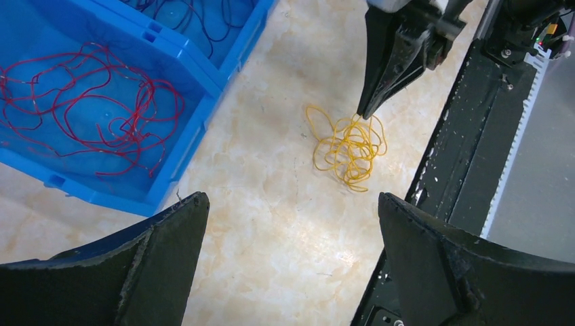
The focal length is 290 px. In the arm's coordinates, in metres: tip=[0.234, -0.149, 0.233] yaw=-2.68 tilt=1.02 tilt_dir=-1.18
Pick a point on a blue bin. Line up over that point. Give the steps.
Blue bin: at (47, 27)
Going straight down, the gripper lands at: (271, 204)
Gap right in the image ≈ -0.267 m
Gap up in the image ≈ 0.203 m
Image right, in the arm's axes = (cos(yaw), sin(yaw)) = (cos(-2.68), sin(-2.68)) = (-0.895, -0.445)
Image up, in the arm's axes = (-sin(yaw), cos(yaw)) = (0.445, -0.895)
Move = gap right * image right + gap up * image up = -0.267 * (-0.895, -0.445) + 0.203 * (0.445, -0.895) = (0.329, -0.063) m
New position = tip + move = (0.234, -0.149) + (0.329, -0.063) = (0.563, -0.212) m
Length of the move = sqrt(0.329^2 + (-0.063)^2) = 0.335 m
Lined up already (within 0.02 m)? 0.335 >= 0.02, so no
